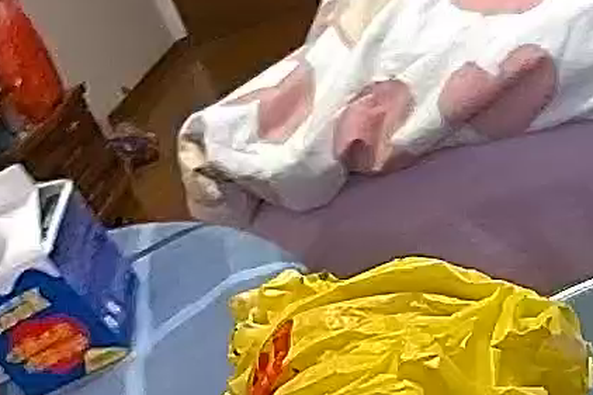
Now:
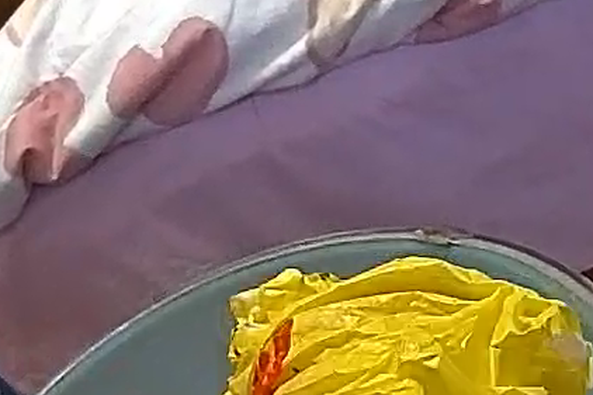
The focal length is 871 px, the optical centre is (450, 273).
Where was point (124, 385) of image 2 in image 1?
hidden
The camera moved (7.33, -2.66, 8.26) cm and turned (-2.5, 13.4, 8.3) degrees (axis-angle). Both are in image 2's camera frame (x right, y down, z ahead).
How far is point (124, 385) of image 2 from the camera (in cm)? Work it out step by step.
Same point in image 1: hidden, so can't triangulate
Depth ≈ 27.8 cm
